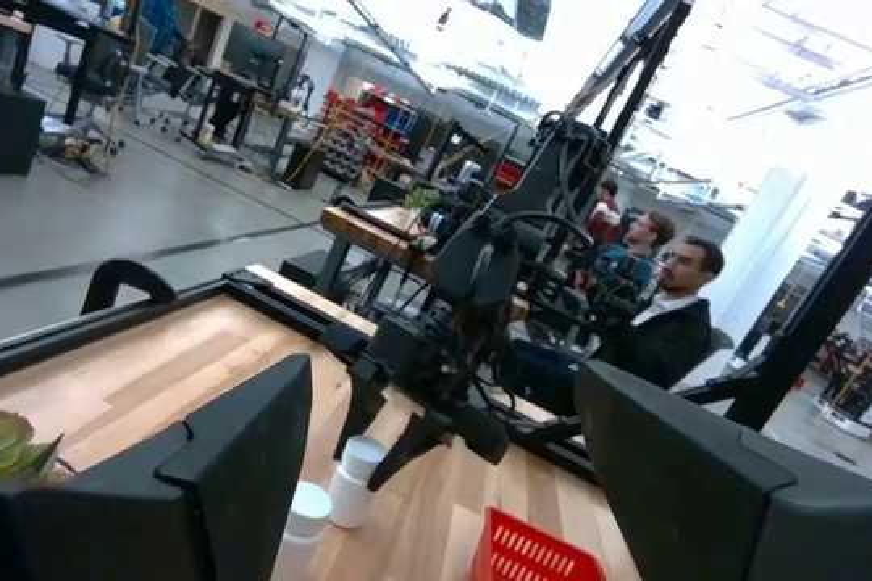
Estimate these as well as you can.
How far ahead of the fingertips, along the approach axis, is the red basket near (520, 554)? In centimetres, please. Round it.
=> Close to 25 centimetres.
Along the hand's own axes, what displacement gets it to the white cap near (312, 502)? In centimetres, please. Round it.
=> Roughly 7 centimetres to the left, 20 centimetres down and 19 centimetres forward.
Relative to the gripper's current aim, how far over and up or down is the red basket near (520, 554)? In centimetres, please. Round it.
=> I'd say 9 centimetres to the right and 31 centimetres down.
